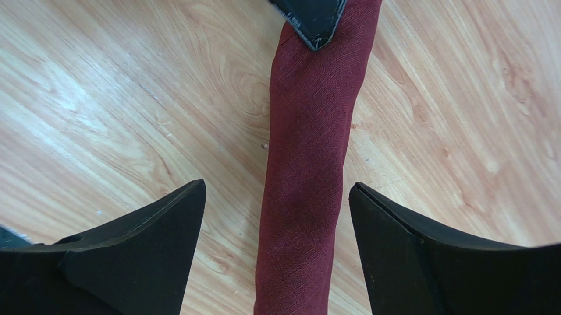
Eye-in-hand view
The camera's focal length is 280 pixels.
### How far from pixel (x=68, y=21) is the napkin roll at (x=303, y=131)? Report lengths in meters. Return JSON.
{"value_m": 0.149}

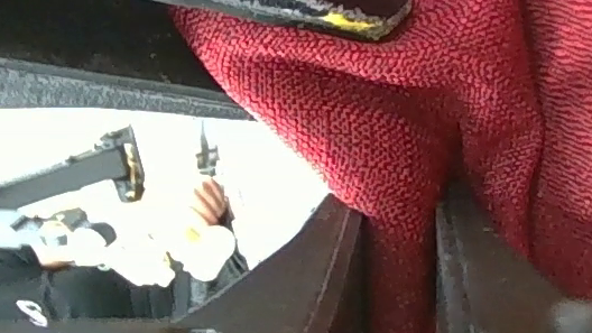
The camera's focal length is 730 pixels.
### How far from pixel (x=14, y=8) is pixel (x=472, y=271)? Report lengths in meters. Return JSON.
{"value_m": 0.079}

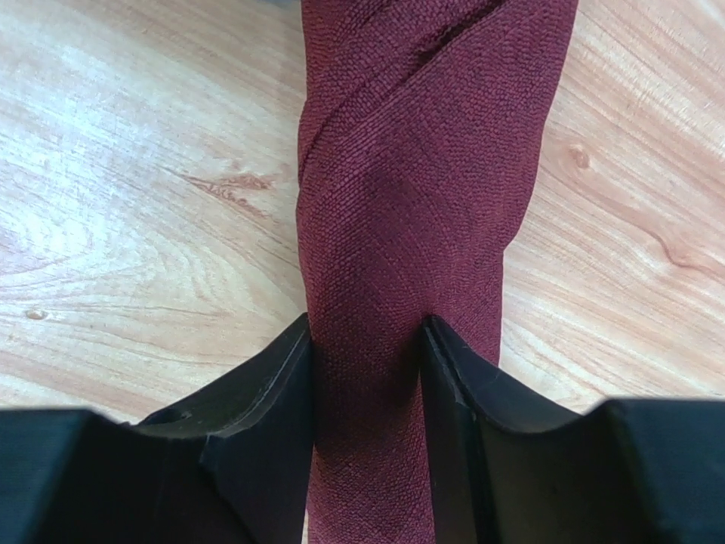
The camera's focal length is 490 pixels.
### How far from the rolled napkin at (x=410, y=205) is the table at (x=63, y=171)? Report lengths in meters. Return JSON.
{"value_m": 0.095}

